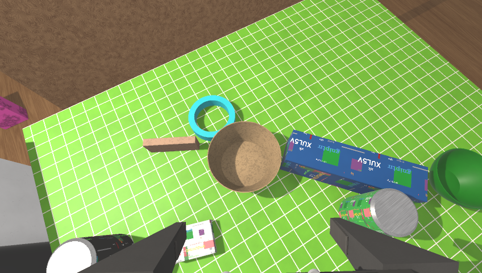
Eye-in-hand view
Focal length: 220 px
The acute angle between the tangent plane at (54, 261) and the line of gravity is 90 degrees.
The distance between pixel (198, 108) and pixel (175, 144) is 10.1 cm.
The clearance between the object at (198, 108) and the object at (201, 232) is 16.0 cm.
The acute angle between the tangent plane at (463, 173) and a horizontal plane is 55 degrees.
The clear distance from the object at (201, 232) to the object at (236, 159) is 6.9 cm.
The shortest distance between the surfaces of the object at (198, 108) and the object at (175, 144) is 1.1 cm.
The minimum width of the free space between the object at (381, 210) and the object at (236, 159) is 13.5 cm.
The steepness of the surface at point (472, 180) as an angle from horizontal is 58 degrees.
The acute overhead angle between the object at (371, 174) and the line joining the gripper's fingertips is 19 degrees.
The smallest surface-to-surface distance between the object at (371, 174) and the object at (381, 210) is 0.8 cm.
